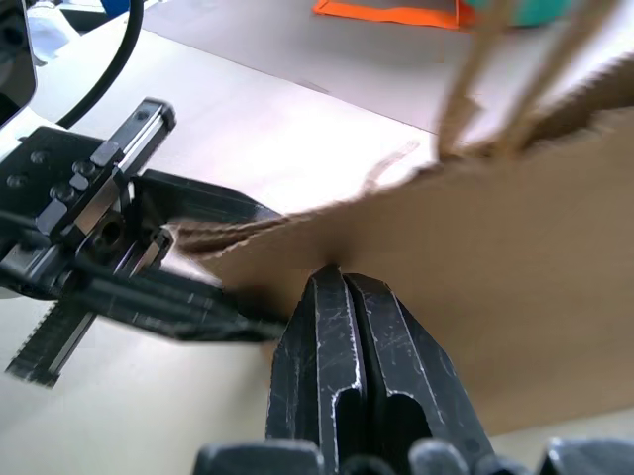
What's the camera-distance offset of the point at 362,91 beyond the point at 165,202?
Approximately 159 mm.

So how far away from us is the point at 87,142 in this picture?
Around 130 mm.

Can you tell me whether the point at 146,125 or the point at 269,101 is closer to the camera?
Looks like the point at 146,125.

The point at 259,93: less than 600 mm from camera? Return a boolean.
true

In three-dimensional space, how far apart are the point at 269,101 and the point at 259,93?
About 18 mm.

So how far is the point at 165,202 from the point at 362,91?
211 mm

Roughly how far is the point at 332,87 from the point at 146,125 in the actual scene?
About 207 mm.

